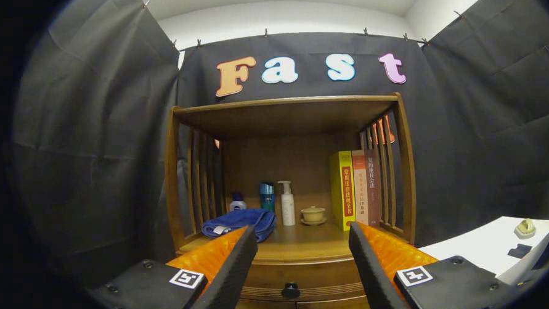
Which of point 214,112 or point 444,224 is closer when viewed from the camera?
point 214,112

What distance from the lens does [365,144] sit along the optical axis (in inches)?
28.39

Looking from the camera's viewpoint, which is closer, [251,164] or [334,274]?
[334,274]

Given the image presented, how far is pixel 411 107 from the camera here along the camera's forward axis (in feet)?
4.035

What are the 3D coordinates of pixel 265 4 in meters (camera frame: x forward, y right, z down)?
(1.842, -0.214, -2.121)

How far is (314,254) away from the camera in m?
0.412

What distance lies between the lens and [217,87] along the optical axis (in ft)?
5.157

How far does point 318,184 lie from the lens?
767mm

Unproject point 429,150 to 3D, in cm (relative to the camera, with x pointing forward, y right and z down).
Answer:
(111.4, 108.1, -2.1)

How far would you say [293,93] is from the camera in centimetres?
144.0

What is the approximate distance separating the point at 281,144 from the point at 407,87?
49.73 inches

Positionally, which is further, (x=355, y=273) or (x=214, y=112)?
(x=214, y=112)

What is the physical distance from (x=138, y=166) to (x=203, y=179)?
543 millimetres

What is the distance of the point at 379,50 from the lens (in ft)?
4.612

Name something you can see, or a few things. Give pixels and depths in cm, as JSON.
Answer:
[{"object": "drawer", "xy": [299, 282], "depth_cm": 37.3}, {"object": "wooden countertop", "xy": [305, 238], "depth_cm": 53.4}, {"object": "white pump bottle", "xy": [288, 203], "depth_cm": 72.0}, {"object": "folded blue cloth", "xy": [238, 222], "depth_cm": 55.5}, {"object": "small tan lidded bowl", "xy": [313, 215], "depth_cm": 66.6}]

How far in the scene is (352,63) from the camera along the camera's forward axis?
4.641 feet

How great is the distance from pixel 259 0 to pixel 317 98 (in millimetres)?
2543

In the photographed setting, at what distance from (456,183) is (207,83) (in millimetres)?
2205
